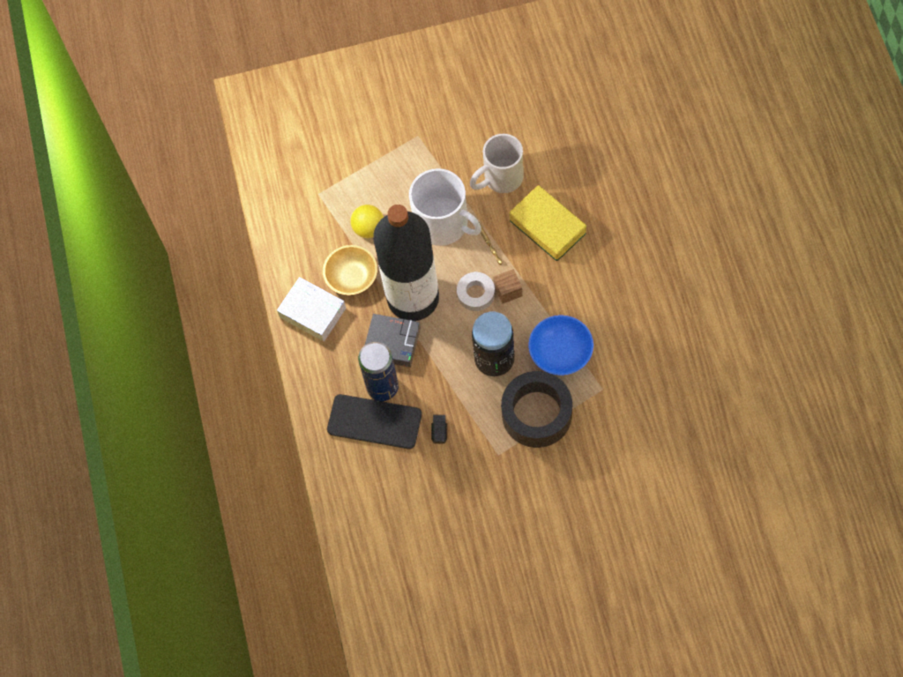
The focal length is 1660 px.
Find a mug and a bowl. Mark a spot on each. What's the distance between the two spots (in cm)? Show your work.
Mug: pixel (501, 165), depth: about 284.1 cm
Bowl: pixel (561, 345), depth: about 270.9 cm
Difference across the image: about 32.2 cm
Depth difference = 284.1 - 270.9 = 13.2 cm
Total distance = sqrt(difference across the image^2 + depth difference^2) = sqrt(32.2^2 + 13.2^2) = 34.8 cm
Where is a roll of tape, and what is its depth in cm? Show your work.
Location: (531, 386)
Opposite edges: (536, 371), (536, 447)
Size in the image = 447 - 371 = 76 px
Real size: about 12.1 cm
Depth = focal length * real size / size in the image = 1660 * 12.1 / 76 = 264.3 cm
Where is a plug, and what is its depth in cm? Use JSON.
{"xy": [439, 429], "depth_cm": 265.2}
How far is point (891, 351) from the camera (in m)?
2.679
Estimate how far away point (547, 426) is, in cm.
261.1
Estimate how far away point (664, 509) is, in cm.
259.9
